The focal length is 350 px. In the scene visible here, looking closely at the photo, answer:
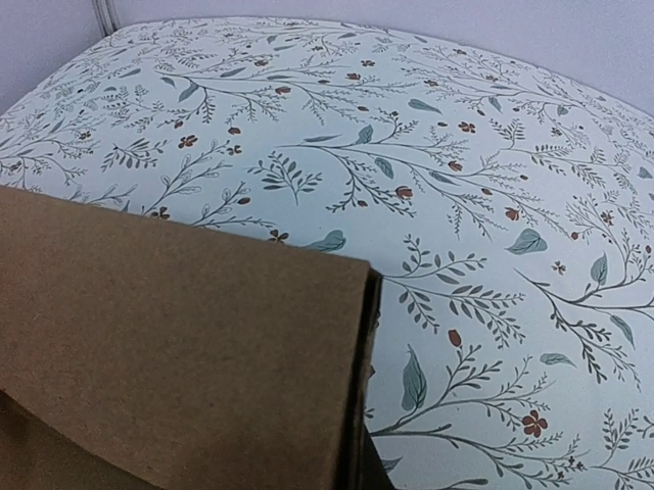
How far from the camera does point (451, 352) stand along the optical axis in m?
0.160

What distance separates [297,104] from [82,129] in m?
0.225

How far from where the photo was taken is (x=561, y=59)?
371mm

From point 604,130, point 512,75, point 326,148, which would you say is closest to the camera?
point 326,148

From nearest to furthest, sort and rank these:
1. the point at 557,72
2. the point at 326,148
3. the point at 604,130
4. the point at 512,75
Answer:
the point at 326,148, the point at 604,130, the point at 512,75, the point at 557,72

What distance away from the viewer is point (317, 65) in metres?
0.339

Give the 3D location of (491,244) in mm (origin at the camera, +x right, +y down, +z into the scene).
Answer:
(101, 1, 200)

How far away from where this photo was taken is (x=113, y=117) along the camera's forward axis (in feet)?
0.950

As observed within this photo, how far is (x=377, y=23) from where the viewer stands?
0.431 meters

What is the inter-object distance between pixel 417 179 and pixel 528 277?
0.100 metres

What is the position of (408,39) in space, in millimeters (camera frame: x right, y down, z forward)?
(107, -272, 403)

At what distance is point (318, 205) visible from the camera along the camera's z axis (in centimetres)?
21.7

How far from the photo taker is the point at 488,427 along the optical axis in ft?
0.447

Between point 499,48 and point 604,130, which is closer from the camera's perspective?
point 604,130

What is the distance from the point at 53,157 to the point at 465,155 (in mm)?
372

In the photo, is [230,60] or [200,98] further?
[230,60]

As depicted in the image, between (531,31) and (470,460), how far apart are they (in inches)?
19.67

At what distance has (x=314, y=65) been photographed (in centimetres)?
33.9

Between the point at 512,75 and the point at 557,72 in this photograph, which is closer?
the point at 512,75

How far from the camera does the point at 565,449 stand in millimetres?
124

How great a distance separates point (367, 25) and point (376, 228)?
0.384 metres

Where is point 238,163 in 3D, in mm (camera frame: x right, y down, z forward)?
(-65, -57, 241)

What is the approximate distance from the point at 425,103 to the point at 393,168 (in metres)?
0.104
